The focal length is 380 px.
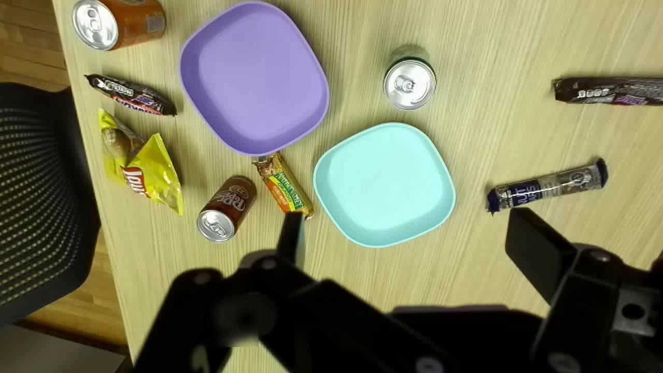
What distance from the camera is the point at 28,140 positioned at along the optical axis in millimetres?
762

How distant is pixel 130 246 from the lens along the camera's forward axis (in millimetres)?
697

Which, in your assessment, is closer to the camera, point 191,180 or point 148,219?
point 191,180

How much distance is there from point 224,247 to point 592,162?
1.928 feet

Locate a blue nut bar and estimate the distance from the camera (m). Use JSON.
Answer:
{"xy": [547, 187], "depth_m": 0.523}

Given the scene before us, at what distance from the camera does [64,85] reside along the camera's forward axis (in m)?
1.333

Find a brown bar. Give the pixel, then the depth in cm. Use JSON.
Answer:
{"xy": [611, 91], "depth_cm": 45.4}

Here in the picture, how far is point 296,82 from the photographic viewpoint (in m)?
0.518

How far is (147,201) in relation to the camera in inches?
25.42

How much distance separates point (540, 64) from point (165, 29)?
49.0 centimetres

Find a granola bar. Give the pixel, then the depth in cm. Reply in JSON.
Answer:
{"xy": [285, 185], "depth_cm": 56.9}

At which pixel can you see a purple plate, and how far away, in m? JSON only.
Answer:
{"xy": [254, 77], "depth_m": 0.522}

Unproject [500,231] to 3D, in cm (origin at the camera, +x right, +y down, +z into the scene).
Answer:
(25.6, 7.6, 58.7)

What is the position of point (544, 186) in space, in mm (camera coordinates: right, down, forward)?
(290, 6, 524)

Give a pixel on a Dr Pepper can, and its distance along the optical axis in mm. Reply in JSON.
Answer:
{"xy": [226, 210], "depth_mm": 524}

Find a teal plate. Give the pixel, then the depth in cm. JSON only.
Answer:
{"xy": [385, 185], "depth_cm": 57.3}

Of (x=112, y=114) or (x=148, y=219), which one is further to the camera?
(x=148, y=219)

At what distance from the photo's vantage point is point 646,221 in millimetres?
549

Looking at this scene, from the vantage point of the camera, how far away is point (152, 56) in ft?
1.738

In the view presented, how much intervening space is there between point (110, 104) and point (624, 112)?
0.716 meters

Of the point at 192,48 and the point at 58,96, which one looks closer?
the point at 192,48

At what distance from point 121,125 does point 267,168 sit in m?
0.223

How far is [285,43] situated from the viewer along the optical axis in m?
0.497
